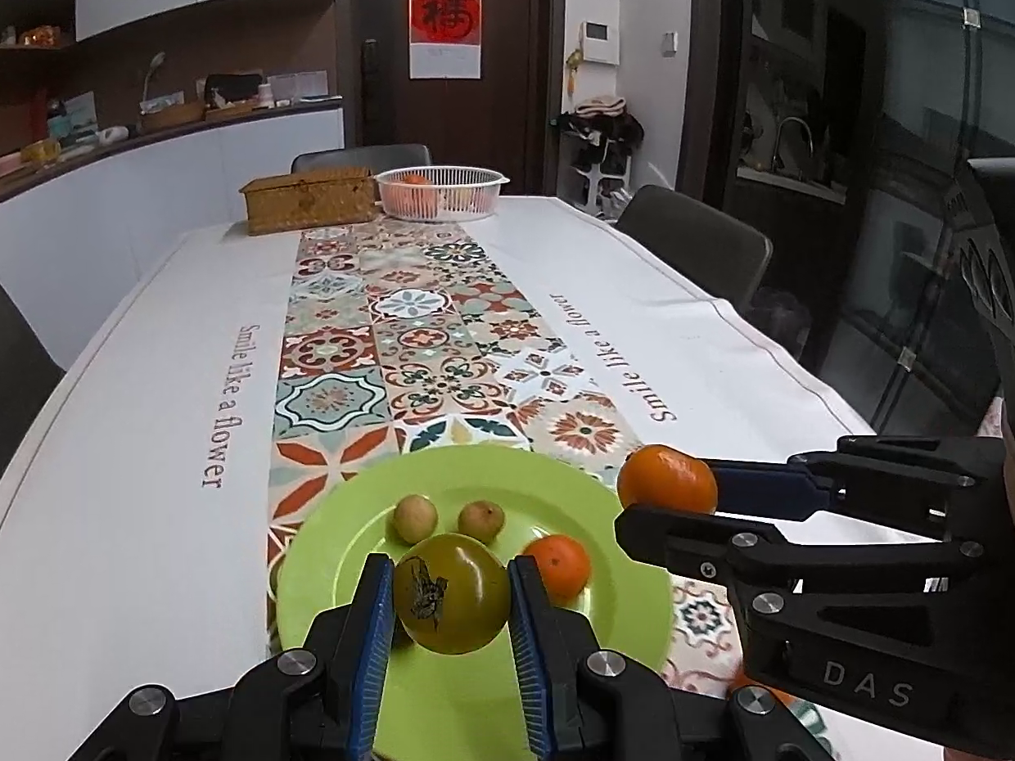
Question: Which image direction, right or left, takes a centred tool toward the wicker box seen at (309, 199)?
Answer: Left

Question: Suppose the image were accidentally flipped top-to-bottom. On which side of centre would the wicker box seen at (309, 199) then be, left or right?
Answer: Left

